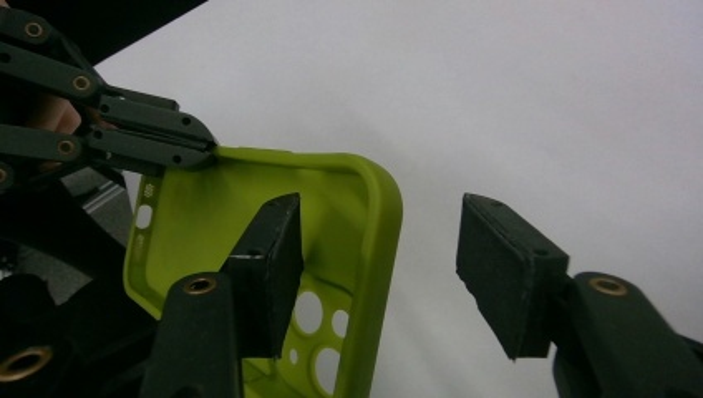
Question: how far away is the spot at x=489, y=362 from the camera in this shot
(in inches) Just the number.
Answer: 7.3

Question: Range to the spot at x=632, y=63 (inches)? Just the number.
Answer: 9.9

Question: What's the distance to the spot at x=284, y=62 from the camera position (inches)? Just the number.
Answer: 14.2

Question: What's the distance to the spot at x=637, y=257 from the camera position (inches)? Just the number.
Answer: 7.5

